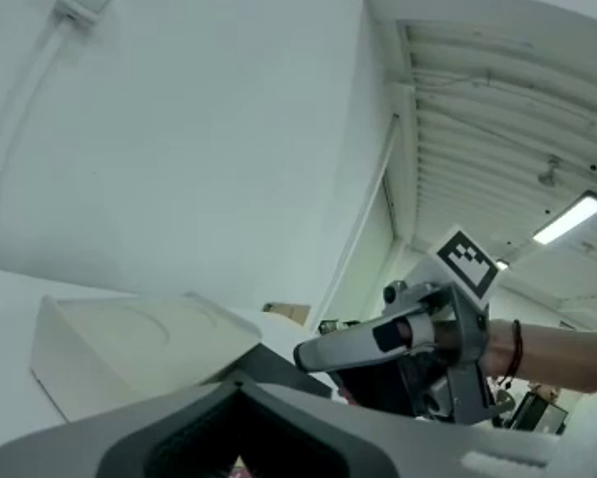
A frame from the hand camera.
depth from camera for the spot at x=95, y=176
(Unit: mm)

384mm

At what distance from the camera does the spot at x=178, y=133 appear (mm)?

520mm

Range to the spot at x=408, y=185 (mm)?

3111mm

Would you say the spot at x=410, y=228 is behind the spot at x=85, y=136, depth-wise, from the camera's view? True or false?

True

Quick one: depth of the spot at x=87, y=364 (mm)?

120mm

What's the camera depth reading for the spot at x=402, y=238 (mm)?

5086mm

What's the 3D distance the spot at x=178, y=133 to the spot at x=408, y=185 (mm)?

3101mm

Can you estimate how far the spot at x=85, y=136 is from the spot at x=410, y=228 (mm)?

4800mm

